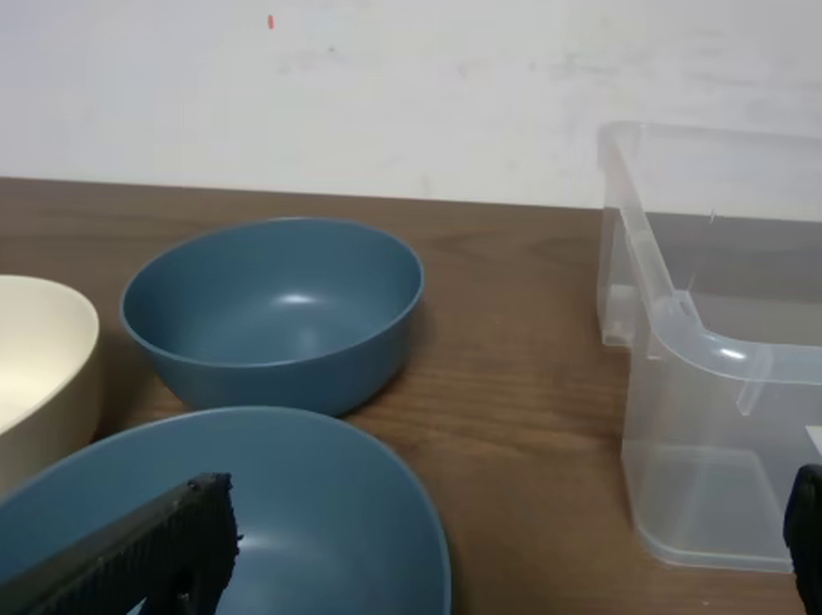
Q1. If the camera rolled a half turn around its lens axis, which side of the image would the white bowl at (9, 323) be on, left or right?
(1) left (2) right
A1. 2

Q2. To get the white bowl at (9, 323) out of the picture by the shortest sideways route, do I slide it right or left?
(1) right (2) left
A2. 2

